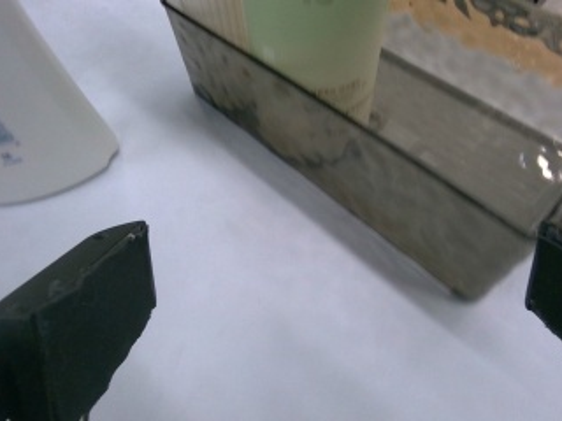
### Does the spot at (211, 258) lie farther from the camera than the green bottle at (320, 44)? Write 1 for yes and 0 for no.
1

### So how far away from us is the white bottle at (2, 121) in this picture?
about 21.3 centimeters

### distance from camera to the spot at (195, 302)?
about 21.6 centimeters

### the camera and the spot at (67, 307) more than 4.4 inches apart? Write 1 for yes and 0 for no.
0

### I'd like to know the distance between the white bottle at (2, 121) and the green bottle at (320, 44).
about 17.5 centimeters

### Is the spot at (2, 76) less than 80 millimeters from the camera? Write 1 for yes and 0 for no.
0

